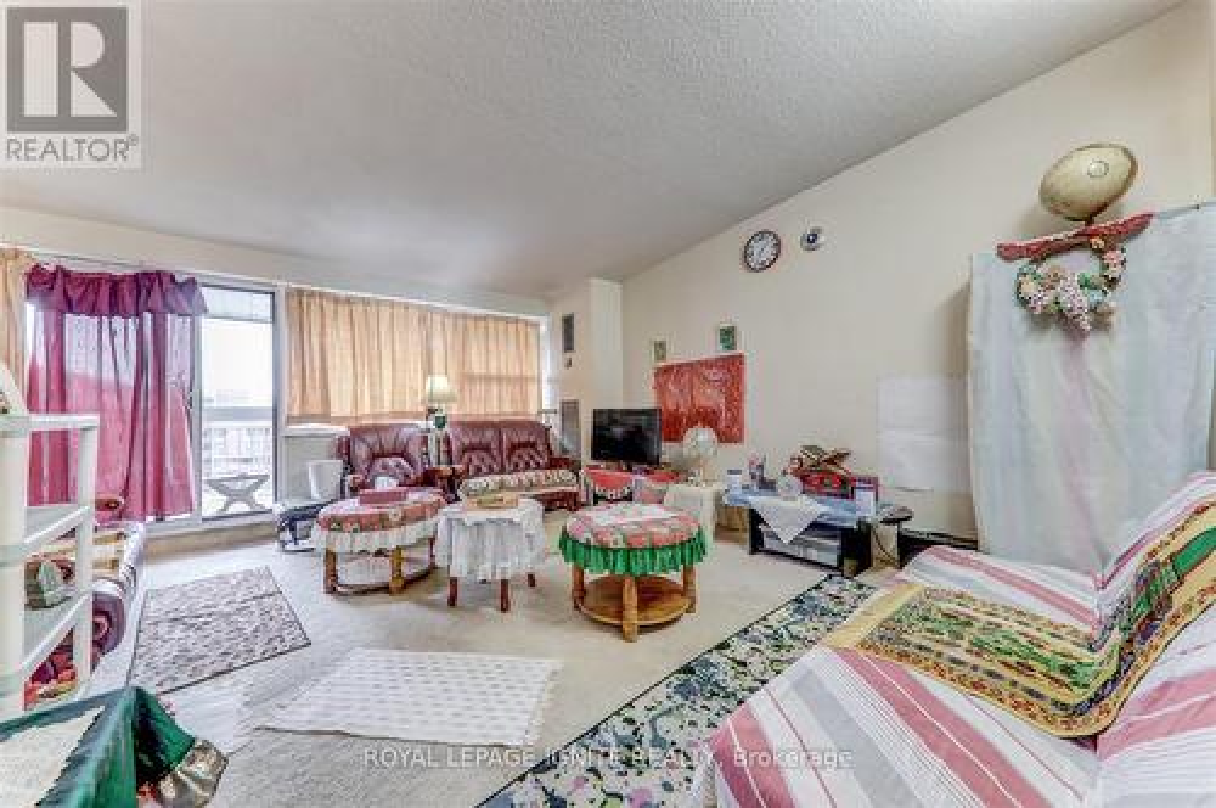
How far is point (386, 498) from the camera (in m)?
2.748
